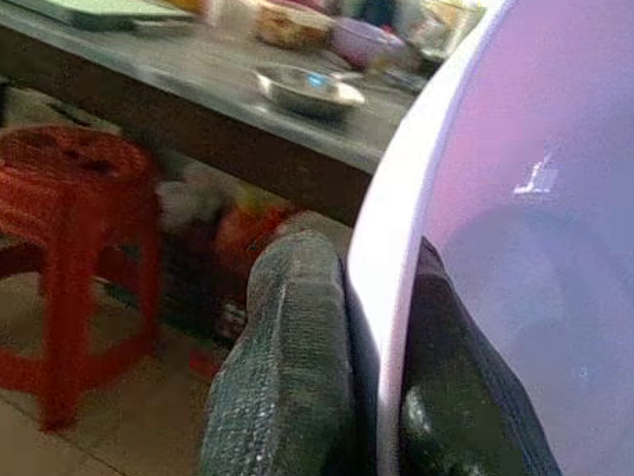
<question>Now find how far the spot at (x=291, y=151) is from the spot at (x=331, y=259). [mm] Return JSON.</question>
<answer>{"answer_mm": 534}</answer>
<question>Is the spot at (x=594, y=249) farther from the camera than the spot at (x=331, y=259), or is it the other way around? Return JSON.</question>
<answer>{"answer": "spot at (x=594, y=249)"}</answer>
<question>Please report the distance between the lens and the spot at (x=58, y=216). [mm] Return JSON.</question>
<answer>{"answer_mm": 861}</answer>
<question>Tell me how far into the scene the spot at (x=400, y=18) sits, measured from the camera. [mm] Return JSON.</question>
<answer>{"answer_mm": 1150}</answer>
<question>i need the depth for the spot at (x=101, y=453)
[mm] Return JSON.</question>
<answer>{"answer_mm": 1001}</answer>
<question>Depth reading at the spot at (x=291, y=151) (mm)? Return JSON.</question>
<answer>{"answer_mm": 606}</answer>
<question>Say the depth of the spot at (x=396, y=334). [mm] Return JSON.</question>
<answer>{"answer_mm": 62}</answer>
<question>Give an estimate of the distance between the spot at (x=396, y=334) and the spot at (x=594, y=249). [mm] Return JSON.</question>
<answer>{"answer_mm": 101}</answer>
